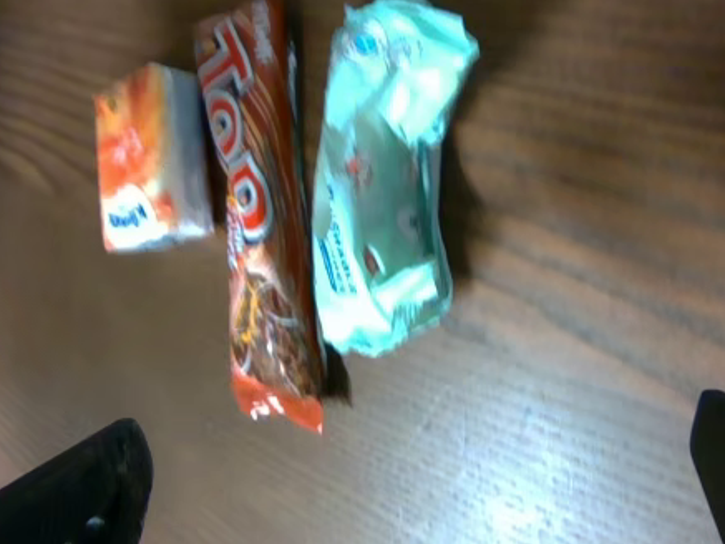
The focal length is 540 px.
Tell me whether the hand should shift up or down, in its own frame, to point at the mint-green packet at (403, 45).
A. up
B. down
A. up
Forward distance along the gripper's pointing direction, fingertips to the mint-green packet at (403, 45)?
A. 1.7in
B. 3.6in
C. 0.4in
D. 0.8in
B. 3.6in
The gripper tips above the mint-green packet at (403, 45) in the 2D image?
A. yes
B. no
B. no
